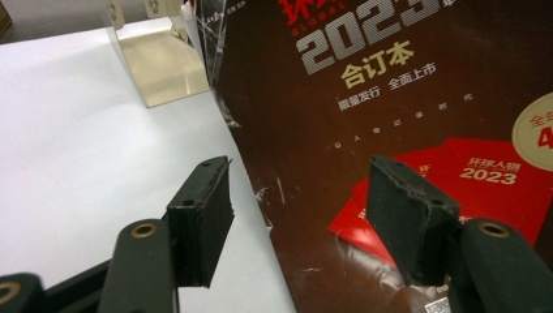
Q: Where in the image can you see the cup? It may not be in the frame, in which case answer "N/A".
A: N/A
Q: Find the distance between the magazine at (393, 118) and the camera. I need it in cm. It may not be in the frame, in which case answer "N/A".
A: about 17.9 centimeters
